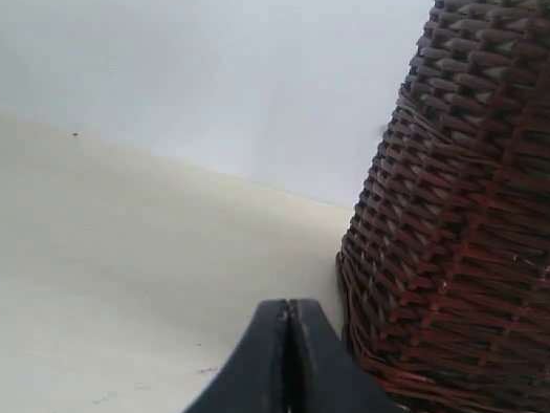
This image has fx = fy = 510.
the depth at point (251, 397)? Answer in cm.
=> Somewhere near 7.7 cm.
Depth of point (140, 195) minus depth of point (401, 295)? Answer in cm.
=> Depth difference is 22.8 cm.
Find the depth of point (243, 352). Answer in cm.
=> It's roughly 9.1 cm from the lens.
